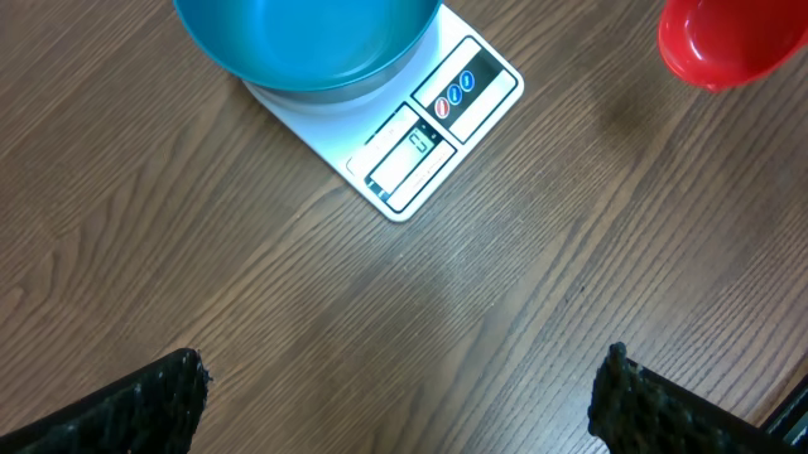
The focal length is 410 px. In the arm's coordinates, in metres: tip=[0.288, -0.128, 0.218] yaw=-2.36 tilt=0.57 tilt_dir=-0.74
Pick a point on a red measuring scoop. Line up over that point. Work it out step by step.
Red measuring scoop: at (727, 38)
Spot straight below the gripper: (411, 302)
Offset right in the image ≈ 0.171 m
Offset up in the image ≈ 0.153 m
Image right, in the arm's axes = (cos(yaw), sin(yaw)) = (cos(-2.36), sin(-2.36)) = (-0.710, -0.704)
Image up, in the arm's axes = (-sin(yaw), cos(yaw)) = (0.704, -0.710)
Move = offset right × image right + offset up × image up = 0.171 × (-0.710, -0.704) + 0.153 × (0.704, -0.710) = (-0.014, -0.229) m
New position = tip + move = (0.288, -0.128) + (-0.014, -0.229) = (0.274, -0.357) m
Length of the move = √((-0.014)² + (-0.229)²) = 0.229 m
Lined up to begin with (within 0.02 m)? 0.229 ≥ 0.02, so no
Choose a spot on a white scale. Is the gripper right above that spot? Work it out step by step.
White scale: at (394, 138)
Spot straight below the gripper: (411, 302)
Offset right in the image ≈ -0.015 m
Offset up in the image ≈ 0.124 m
Image right, in the arm's axes = (cos(yaw), sin(yaw)) = (cos(-2.36), sin(-2.36)) = (-0.710, -0.704)
Image up, in the arm's axes = (-sin(yaw), cos(yaw)) = (0.704, -0.710)
Move = offset right × image right + offset up × image up = -0.015 × (-0.710, -0.704) + 0.124 × (0.704, -0.710) = (0.098, -0.077) m
New position = tip + move = (0.288, -0.128) + (0.098, -0.077) = (0.386, -0.205) m
Length of the move = √(0.098² + (-0.077)²) = 0.125 m
Lined up (within 0.02 m)? 0.125 ≥ 0.02, so no
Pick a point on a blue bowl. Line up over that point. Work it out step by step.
Blue bowl: at (296, 44)
Spot straight below the gripper: (411, 302)
Offset right in the image ≈ -0.088 m
Offset up in the image ≈ 0.190 m
Image right, in the arm's axes = (cos(yaw), sin(yaw)) = (cos(-2.36), sin(-2.36)) = (-0.710, -0.704)
Image up, in the arm's axes = (-sin(yaw), cos(yaw)) = (0.704, -0.710)
Move = offset right × image right + offset up × image up = -0.088 × (-0.710, -0.704) + 0.190 × (0.704, -0.710) = (0.196, -0.073) m
New position = tip + move = (0.288, -0.128) + (0.196, -0.073) = (0.484, -0.201) m
Length of the move = √(0.196² + (-0.073)²) = 0.209 m
Lined up to begin with (within 0.02 m)? 0.209 ≥ 0.02, so no
